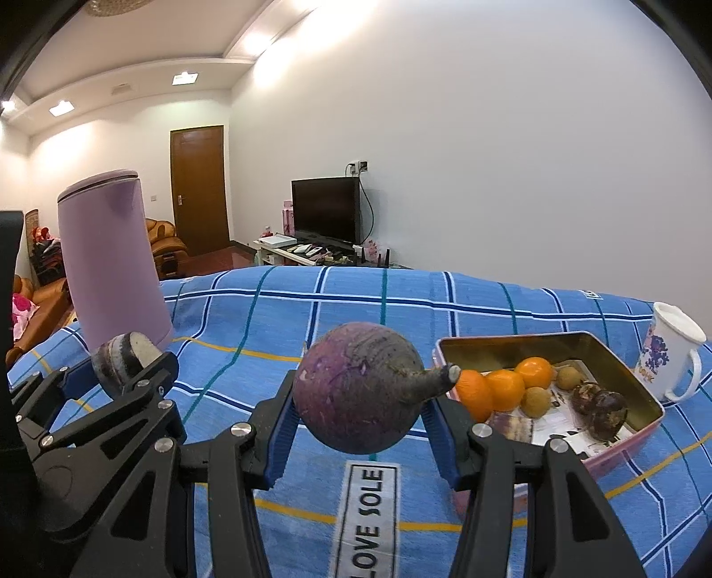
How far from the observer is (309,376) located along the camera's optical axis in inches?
3.46

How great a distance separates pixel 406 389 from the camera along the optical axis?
0.269 feet

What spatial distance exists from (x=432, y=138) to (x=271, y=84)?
7.546 feet

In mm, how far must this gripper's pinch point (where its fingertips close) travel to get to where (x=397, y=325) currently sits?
170

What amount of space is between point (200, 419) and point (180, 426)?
0.413 feet

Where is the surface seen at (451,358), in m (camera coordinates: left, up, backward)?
(-0.085, -0.048, -0.240)

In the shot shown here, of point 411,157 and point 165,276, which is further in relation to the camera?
point 165,276

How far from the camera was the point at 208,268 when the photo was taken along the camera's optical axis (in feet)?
10.56

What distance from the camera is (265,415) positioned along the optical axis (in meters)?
0.09

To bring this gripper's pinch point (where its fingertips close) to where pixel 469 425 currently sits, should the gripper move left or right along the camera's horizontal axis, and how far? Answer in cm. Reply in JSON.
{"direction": "right", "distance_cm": 3.5}

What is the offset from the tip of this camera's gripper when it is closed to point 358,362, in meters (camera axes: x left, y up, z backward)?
(0.002, 0.019, 0.044)

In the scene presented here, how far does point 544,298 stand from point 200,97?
16.237ft

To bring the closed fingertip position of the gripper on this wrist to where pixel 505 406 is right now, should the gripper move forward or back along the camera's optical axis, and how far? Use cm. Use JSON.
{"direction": "forward", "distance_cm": 6.3}

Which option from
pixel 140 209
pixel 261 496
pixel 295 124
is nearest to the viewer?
pixel 261 496

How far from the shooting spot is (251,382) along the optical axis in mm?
240

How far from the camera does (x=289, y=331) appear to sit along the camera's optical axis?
0.979ft

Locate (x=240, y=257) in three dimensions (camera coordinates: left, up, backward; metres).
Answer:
(1.688, 0.700, -3.585)

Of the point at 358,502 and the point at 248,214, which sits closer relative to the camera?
the point at 358,502

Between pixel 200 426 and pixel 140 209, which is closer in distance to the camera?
pixel 200 426

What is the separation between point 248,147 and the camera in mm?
2909

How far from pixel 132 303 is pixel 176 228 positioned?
424.8 cm

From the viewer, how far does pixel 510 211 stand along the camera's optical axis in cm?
107.3

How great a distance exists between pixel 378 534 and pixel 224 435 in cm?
11.4

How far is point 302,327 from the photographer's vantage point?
0.988ft

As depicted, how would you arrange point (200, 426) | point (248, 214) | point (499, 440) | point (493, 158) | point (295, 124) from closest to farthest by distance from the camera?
point (499, 440) < point (200, 426) < point (493, 158) < point (295, 124) < point (248, 214)

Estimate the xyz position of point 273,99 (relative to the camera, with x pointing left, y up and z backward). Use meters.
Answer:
(0.929, 2.237, -2.222)

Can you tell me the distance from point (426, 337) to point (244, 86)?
428.9 centimetres
